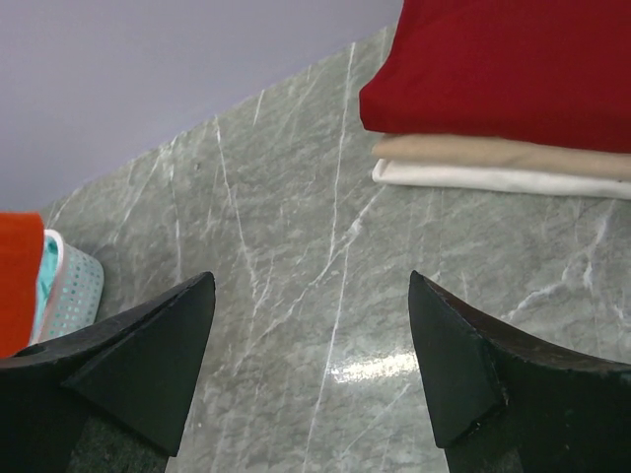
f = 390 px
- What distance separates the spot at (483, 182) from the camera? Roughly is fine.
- 14in
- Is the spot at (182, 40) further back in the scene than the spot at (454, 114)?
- yep
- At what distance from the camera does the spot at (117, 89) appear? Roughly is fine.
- 22in
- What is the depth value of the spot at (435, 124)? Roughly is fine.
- 13in
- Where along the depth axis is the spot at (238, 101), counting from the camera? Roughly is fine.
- 24in
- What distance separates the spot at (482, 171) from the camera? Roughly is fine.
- 14in
